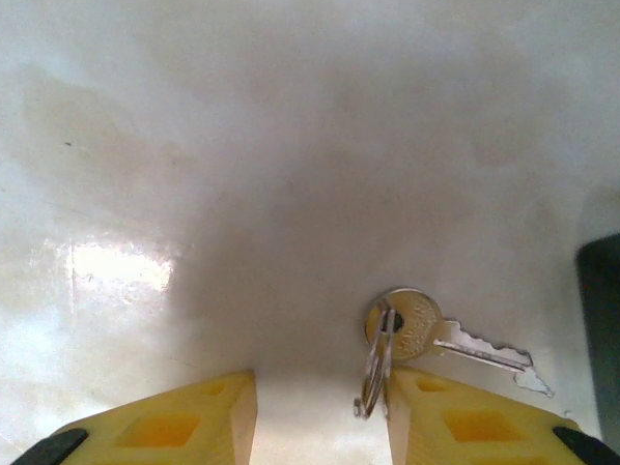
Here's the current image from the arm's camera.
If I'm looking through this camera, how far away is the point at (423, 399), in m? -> 0.073 metres
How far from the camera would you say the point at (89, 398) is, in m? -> 0.093 metres
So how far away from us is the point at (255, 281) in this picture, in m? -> 0.083 metres
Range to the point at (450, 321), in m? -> 0.086 metres
